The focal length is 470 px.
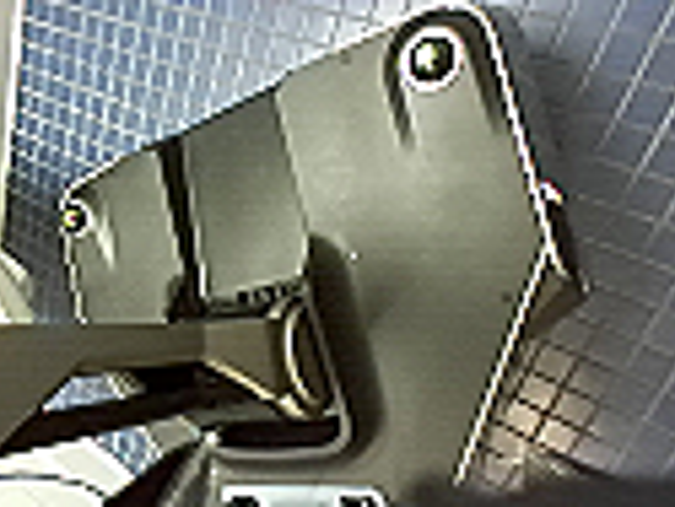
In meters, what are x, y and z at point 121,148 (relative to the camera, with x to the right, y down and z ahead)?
(-0.473, -0.232, 0.989)

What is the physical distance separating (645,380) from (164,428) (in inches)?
26.59

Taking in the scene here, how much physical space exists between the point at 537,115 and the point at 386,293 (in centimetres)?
23.4

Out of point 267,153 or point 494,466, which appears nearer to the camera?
point 267,153

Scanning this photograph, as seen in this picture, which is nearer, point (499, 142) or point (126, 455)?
point (499, 142)

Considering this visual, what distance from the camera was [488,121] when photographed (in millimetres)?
439

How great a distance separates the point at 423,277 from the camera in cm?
47.5

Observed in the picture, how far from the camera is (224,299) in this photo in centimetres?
60.8

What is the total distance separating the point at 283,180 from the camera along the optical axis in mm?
567

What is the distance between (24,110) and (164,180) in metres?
0.766

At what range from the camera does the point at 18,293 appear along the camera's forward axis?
72.0 cm

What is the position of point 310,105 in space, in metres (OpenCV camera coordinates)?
(-0.030, -0.162, 0.516)

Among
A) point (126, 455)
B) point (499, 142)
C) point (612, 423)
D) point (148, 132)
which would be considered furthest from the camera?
point (126, 455)

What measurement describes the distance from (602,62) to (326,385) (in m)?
0.548

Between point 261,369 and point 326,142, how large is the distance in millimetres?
245

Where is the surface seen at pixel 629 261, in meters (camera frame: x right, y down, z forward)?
(0.394, 0.011, 0.687)

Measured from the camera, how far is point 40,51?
1.030 meters

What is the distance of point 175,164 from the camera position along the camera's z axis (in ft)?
2.084

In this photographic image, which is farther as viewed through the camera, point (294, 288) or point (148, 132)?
point (148, 132)

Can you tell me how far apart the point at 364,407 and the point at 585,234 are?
0.414 m

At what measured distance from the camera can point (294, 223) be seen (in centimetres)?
56.0

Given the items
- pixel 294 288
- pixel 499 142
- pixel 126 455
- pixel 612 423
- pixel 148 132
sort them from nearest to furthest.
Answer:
pixel 499 142 → pixel 294 288 → pixel 612 423 → pixel 148 132 → pixel 126 455

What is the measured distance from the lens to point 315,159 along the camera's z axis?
512 millimetres
